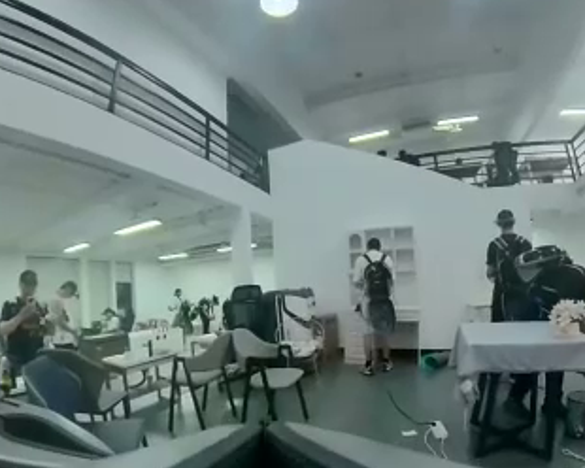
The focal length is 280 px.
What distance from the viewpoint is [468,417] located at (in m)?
1.902

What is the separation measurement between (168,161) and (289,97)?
4.844 m

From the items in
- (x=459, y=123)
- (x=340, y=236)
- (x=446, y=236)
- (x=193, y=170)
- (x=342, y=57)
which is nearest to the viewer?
(x=193, y=170)

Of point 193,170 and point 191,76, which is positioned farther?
point 191,76

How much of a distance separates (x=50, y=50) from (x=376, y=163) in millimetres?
4657

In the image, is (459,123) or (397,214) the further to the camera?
(459,123)

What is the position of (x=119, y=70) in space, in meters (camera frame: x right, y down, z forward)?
(-1.933, -1.970, 2.775)

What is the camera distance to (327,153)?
200.90 inches

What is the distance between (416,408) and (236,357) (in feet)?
5.650

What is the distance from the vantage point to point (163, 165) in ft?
10.017

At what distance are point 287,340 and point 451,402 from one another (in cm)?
203.9

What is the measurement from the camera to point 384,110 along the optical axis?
8.014 meters

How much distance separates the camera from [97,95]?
2529 mm

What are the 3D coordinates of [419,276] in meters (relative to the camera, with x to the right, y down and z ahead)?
(1.953, 0.609, 4.145)

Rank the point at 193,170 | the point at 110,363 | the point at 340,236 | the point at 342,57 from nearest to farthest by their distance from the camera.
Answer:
1. the point at 110,363
2. the point at 193,170
3. the point at 340,236
4. the point at 342,57

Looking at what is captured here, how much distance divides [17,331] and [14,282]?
3.912 metres

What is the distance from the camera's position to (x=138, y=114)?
297.9 centimetres

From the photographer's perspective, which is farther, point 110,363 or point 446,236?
point 446,236

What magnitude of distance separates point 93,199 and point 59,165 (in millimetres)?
1082

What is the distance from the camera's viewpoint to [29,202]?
3.193m

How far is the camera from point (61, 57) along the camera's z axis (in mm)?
2108

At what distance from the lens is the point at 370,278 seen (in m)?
3.548

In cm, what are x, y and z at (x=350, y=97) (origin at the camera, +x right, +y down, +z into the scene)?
(157.3, -370.0, 742.2)
